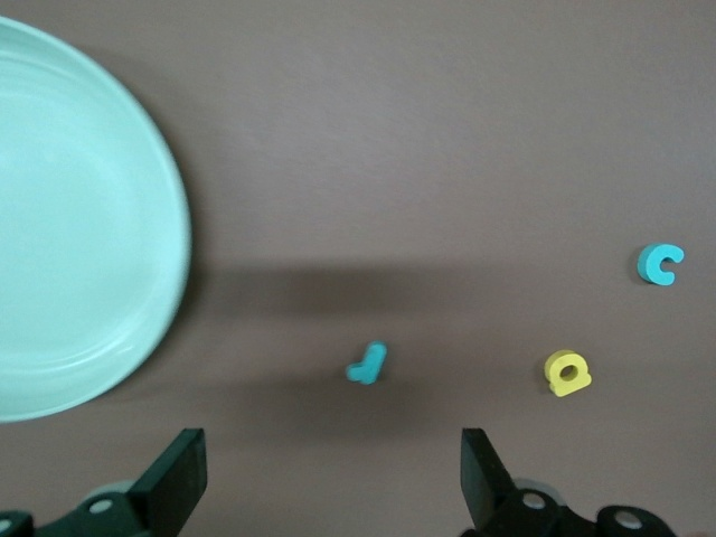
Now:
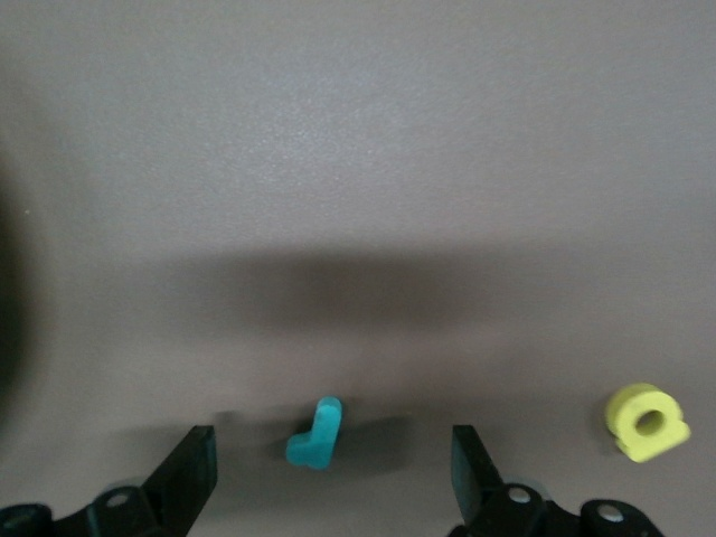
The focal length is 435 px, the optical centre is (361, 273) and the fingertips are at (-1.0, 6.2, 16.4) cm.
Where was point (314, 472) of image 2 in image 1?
[365, 385]
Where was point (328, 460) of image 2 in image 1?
[375, 377]
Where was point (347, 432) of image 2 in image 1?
[388, 362]
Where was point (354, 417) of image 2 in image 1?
[393, 354]
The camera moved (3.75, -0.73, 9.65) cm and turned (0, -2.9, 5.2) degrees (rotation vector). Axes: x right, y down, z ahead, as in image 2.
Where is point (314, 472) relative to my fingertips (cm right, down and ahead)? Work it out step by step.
In image 1: (365, 385)
Lens distortion: small
Without the rotation = (365, 385) rotated by (0, 2.9, -5.2) degrees = (397, 383)
Disparity in y = 383 - 472 = -89 px
Pixels from centre = 383 - 273 = 110 px
Depth = (focal length × move down - pixels from centre × move ahead) / disparity = (435 × (-0.73) - 110 × 9.65) / (-89) = (-317.55 - 1061.5) / (-89) = -1379.05 / (-89) = 15.5 cm
Right of the camera = (x - centre x) × depth / focal length = (314 - 361) × 15.5 / 435 = -1.7 cm
Down from the camera = (y - centre y) × depth / focal length = (472 - 273) × 15.5 / 435 = 7.1 cm
From the fingertips = (right, down, depth) - fingertips = (-1.7, 7.1, 15.5) - (-1.0, 6.2, 16.4) = (-0.7, 0.9, -0.9) cm
Would the fingertips close on that exact spot? yes
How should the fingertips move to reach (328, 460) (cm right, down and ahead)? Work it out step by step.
In image 1: (375, 377)
Lens distortion: small
Without the rotation = (375, 377) rotated by (0, 2.9, -5.2) degrees = (406, 375)
Disparity in y = 375 - 460 = -85 px
Pixels from centre = 375 - 273 = 102 px
Depth = (focal length × move down - pixels from centre × move ahead) / disparity = (435 × (-0.73) - 102 × 9.65) / (-85) = (-317.55 - 984.3) / (-85) = -1301.85 / (-85) = 15.3 cm
Right of the camera = (x - centre x) × depth / focal length = (328 - 361) × 15.3 / 435 = -1.2 cm
Down from the camera = (y - centre y) × depth / focal length = (460 - 273) × 15.3 / 435 = 6.6 cm
From the fingertips = (right, down, depth) - fingertips = (-1.2, 6.6, 15.3) - (-1.0, 6.2, 16.4) = (-0.2, 0.4, -1.1) cm
Would the fingertips close on that exact spot? yes
